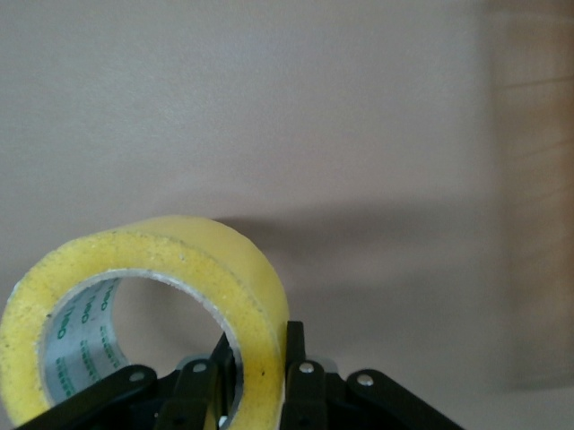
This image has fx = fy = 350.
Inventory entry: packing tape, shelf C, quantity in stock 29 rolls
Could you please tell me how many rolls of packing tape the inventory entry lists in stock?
29 rolls
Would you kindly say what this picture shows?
The picture shows a black gripper holding a roll of yellow tape in front of a plain, pale surface.
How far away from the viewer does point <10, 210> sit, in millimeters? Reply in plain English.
Looking through the camera, point <10, 210> is about 228 mm away.
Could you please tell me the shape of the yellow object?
It is ring-shaped, with a round hole through the middle.
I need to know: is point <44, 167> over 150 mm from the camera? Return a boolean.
true
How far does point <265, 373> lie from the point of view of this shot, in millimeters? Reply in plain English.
The distance from the camera to point <265, 373> is 121 mm.
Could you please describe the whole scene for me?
A roll of yellow tape with green lettering inside its white core is held by a black gripper at the bottom of the view. Behind it is a plain greyish-beige surface with a soft shadow across it. A blurry, light brown wood-like area runs along the right side.
